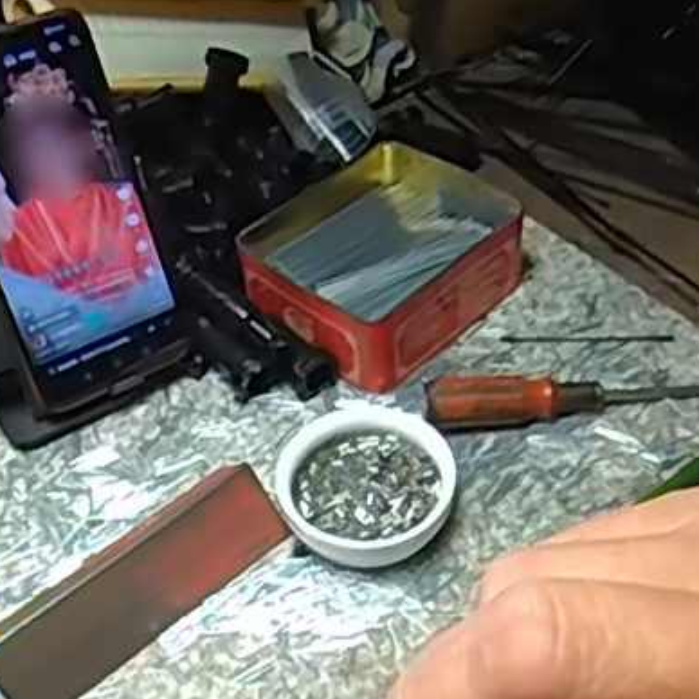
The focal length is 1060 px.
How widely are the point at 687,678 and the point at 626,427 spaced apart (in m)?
0.37

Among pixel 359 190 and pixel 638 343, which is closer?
pixel 638 343

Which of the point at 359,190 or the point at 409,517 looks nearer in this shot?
the point at 409,517

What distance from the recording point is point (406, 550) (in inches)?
16.87

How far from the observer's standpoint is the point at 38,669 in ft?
1.33

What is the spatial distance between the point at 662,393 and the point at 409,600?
0.539 feet

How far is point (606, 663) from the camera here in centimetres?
12.7

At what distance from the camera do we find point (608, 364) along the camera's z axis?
51.5cm

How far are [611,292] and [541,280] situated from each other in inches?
1.47

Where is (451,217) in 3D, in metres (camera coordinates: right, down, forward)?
(0.057, -0.074, 0.591)

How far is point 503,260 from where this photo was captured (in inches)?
21.20

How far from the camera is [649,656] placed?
128 mm

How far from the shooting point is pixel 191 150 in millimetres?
560

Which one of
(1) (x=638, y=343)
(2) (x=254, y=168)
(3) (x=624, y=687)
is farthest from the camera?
(2) (x=254, y=168)

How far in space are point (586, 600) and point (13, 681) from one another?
32.4 cm

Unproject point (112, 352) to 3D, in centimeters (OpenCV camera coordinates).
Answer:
(-11.1, 0.1, 49.5)

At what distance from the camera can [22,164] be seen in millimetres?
455

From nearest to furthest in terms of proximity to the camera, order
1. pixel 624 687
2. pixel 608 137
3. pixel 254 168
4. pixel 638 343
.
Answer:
pixel 624 687
pixel 638 343
pixel 254 168
pixel 608 137

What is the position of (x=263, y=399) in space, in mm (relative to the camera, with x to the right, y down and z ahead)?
(-41, 24, 513)

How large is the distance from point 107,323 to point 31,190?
0.230ft

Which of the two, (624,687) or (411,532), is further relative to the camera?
(411,532)

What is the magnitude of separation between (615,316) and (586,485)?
4.45 inches

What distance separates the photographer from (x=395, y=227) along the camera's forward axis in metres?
0.61
